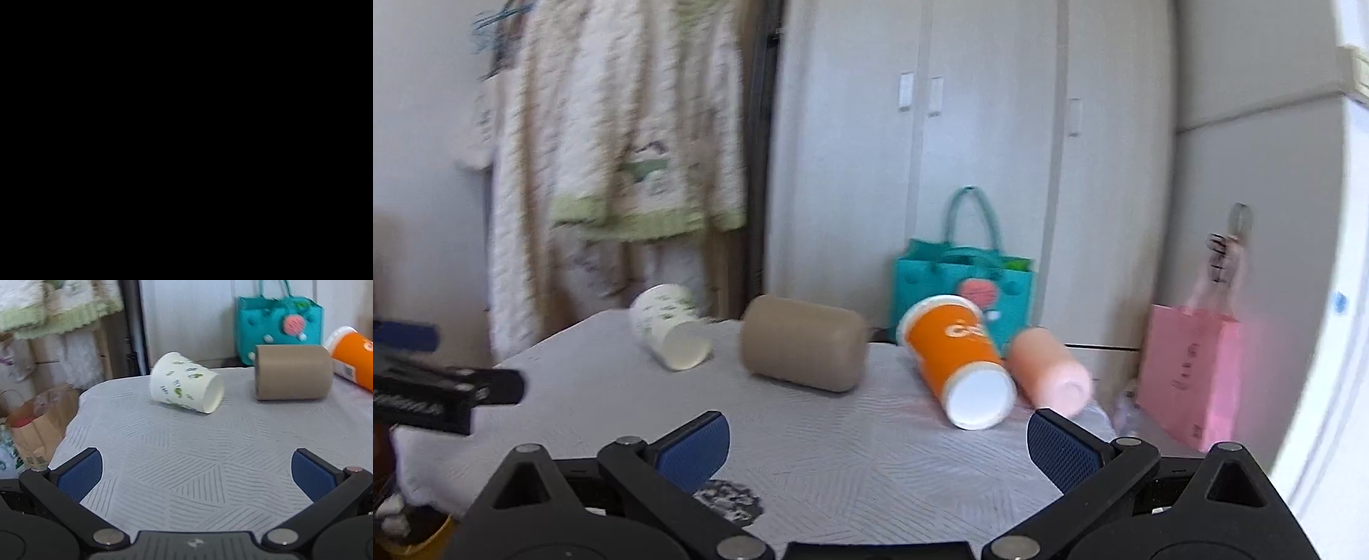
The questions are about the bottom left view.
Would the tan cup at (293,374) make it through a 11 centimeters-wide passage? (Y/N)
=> Y
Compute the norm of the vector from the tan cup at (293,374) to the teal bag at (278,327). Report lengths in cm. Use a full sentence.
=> A string stretched from the tan cup at (293,374) to the teal bag at (278,327) would measure 59.5 centimeters.
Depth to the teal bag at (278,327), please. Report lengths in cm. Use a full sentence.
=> The teal bag at (278,327) is at a depth of 91.9 centimeters.
